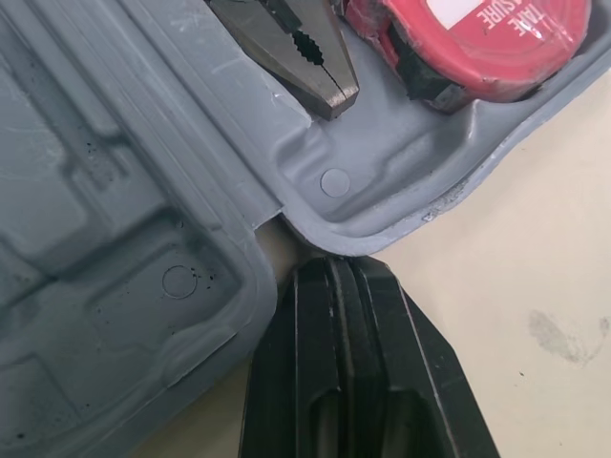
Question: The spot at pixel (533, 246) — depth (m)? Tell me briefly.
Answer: The spot at pixel (533, 246) sits 0.120m from the camera.

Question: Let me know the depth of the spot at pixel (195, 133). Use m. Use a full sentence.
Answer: The z-distance from the camera to the spot at pixel (195, 133) is 0.085m.

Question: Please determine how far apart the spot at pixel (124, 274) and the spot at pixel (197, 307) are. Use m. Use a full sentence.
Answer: From the spot at pixel (124, 274) to the spot at pixel (197, 307) it is 0.018m.

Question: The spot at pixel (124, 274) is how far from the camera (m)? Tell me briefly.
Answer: The scene depth at the spot at pixel (124, 274) is 0.085m.

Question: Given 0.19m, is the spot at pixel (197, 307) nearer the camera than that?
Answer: yes

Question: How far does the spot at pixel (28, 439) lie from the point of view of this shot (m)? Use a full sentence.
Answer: Looking through the camera, the spot at pixel (28, 439) is about 0.076m away.

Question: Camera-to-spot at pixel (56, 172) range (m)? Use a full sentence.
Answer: The distance between the lens and the spot at pixel (56, 172) is 0.082m.

